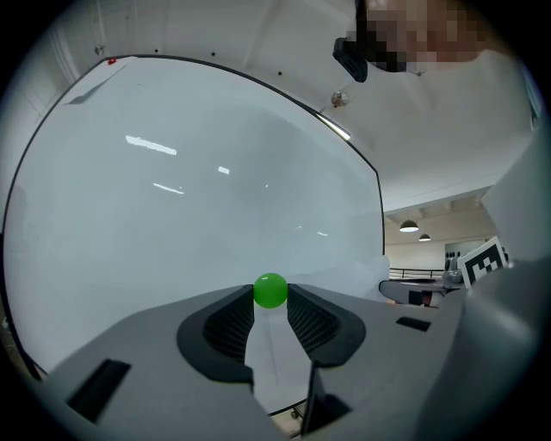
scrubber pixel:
not in frame
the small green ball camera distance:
10.7 centimeters
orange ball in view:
false
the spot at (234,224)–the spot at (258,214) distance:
4.1 centimeters
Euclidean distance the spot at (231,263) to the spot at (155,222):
11.5 centimeters
